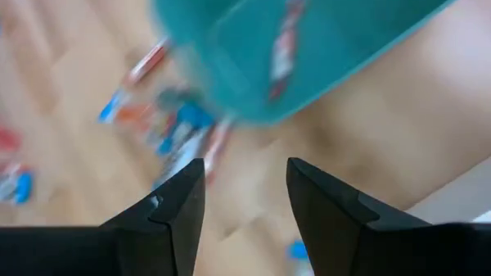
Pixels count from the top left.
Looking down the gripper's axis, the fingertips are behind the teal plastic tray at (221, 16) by 17.6 cm.
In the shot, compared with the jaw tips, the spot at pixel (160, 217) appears lower.
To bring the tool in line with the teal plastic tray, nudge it left.
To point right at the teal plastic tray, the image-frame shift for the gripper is up.
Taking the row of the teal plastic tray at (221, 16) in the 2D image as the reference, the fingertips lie below it.
